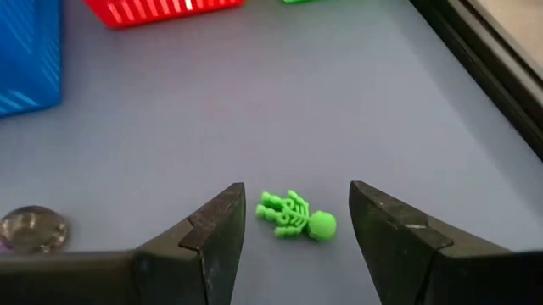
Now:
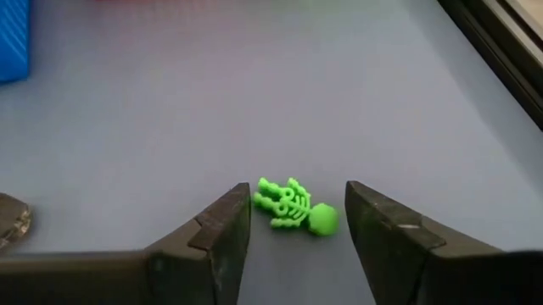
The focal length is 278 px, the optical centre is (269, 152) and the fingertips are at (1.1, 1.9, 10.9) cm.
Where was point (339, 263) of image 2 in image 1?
[339, 267]
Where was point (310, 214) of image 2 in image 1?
[310, 221]
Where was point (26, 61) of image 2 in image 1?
[59, 89]
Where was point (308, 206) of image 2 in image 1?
[307, 214]
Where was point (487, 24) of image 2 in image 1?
[474, 46]
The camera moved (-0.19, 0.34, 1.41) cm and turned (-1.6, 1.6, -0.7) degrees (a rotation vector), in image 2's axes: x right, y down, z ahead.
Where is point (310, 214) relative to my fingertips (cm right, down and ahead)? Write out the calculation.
Same point in image 1: (310, 221)
Lens distortion: small
Without the rotation = (310, 221) rotated by (1.6, -1.6, 0.7) degrees = (301, 213)
Parallax in x = 301 - 310 = -9 px, too small to triangulate
Estimated depth ~ 10.8 cm
Right of the camera = (x - centre x) * depth / focal length = (310 - 269) * 10.8 / 278 = 1.6 cm
Down from the camera = (y - centre y) * depth / focal length = (214 - 152) * 10.8 / 278 = 2.4 cm
Offset = (right, down, depth) - fingertips = (1.6, 2.4, 10.8) - (1.1, 1.9, 10.9) = (0.5, 0.5, -0.1) cm
Is that point where the fingertips would close? yes
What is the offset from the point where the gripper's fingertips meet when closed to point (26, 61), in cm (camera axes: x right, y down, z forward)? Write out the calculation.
Same point in image 1: (59, 89)
Lens distortion: small
Without the rotation = (59, 89) rotated by (1.6, -1.6, 0.7) degrees = (46, 77)
Parallax in x = 46 - 26 = 20 px
Pixels from centre = 46 - 269 = -223 px
Depth = (focal length * move right - pixels from centre * move ahead) / parallax = (278 * (-0.19) - (-223) * 1.41) / 20 = (-52.82 - (-314.43)) / 20 = 261.61 / 20 = 13.1 cm
Right of the camera ~ -11.6 cm
Down from the camera ~ -4.4 cm
Offset = (right, down, depth) - fingertips = (-11.6, -4.4, 13.1) - (1.1, 1.9, 10.9) = (-12.7, -6.3, 2.2) cm
Is that point where the fingertips would close? no
